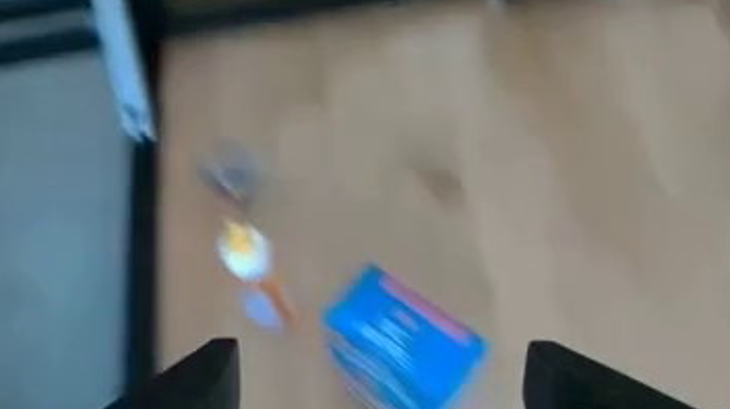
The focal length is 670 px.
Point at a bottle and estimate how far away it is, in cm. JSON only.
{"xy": [242, 246], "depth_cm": 39.3}
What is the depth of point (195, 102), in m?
0.58
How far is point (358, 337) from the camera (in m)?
0.34
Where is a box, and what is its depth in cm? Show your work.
Pixel: (404, 350)
Edge pixels: (331, 310), (456, 395)
Size in the image = √((456 - 331)² + (395 - 310)²) = 151 px
True size ≈ 7.4 cm
Depth = focal length × true size / size in the image = 670 × 7.4 / 151 = 32.8 cm
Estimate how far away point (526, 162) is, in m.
0.52
